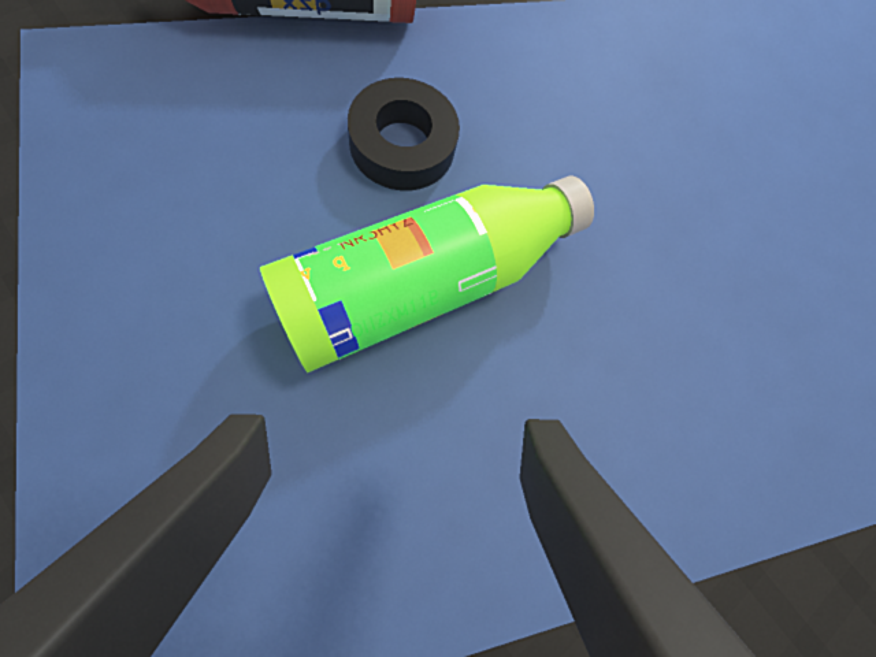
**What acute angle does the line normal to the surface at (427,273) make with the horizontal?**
61°.

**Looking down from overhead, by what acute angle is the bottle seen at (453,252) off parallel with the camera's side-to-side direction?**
26°.

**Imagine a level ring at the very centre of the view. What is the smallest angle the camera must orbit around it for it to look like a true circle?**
18°.

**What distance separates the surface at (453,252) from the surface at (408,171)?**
74 mm.

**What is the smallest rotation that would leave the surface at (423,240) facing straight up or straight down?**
2°.

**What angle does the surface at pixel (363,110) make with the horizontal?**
0°.

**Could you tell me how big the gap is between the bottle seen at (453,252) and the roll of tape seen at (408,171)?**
28 mm.

